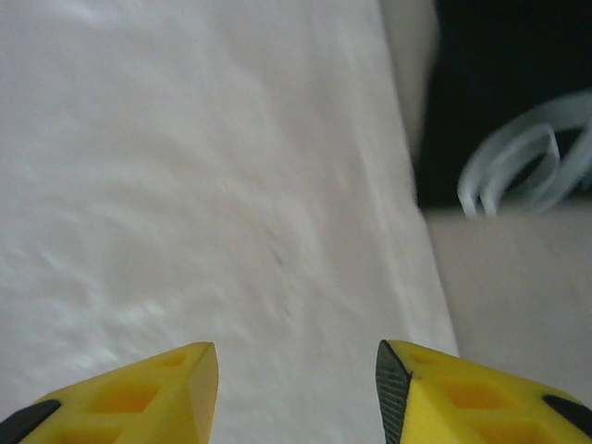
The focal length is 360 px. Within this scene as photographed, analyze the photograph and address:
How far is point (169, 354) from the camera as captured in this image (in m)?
0.083

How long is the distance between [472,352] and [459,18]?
0.159 m

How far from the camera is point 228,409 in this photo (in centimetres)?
21.8

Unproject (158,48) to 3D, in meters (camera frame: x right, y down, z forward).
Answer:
(-0.084, -0.111, 0.229)

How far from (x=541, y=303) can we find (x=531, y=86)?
10.4 centimetres

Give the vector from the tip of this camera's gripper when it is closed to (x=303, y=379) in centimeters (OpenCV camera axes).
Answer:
(0.5, 5.4, 11.3)

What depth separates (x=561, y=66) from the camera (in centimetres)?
13.3

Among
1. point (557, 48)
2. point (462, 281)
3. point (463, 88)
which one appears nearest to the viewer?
point (557, 48)

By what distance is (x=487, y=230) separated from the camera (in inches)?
7.16

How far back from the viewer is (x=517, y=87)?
14.1cm

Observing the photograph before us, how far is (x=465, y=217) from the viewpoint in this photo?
0.184m

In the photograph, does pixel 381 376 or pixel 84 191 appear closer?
pixel 381 376

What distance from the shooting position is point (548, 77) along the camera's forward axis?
5.34 inches

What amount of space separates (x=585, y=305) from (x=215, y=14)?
254 millimetres

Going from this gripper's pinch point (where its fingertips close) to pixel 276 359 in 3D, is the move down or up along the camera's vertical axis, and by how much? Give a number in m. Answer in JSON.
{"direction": "down", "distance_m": 0.044}

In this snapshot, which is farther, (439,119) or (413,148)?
(413,148)

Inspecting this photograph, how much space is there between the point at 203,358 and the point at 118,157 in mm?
194

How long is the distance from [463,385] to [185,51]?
229mm

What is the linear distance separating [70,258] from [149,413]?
0.225 meters

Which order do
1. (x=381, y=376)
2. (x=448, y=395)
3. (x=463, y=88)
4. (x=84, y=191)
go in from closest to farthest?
(x=448, y=395)
(x=381, y=376)
(x=463, y=88)
(x=84, y=191)

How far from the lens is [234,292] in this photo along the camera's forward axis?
216 millimetres

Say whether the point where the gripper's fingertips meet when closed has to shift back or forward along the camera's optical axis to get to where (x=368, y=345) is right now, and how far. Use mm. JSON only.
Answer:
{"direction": "forward", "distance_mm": 104}

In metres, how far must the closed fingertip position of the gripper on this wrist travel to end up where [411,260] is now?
0.117

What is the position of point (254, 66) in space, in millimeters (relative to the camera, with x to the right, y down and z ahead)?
(-22, -92, 213)

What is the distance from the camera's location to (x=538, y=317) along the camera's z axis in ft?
0.578

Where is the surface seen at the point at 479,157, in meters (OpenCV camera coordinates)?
(0.080, -0.028, 0.153)

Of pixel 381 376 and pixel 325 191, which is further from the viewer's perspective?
pixel 325 191
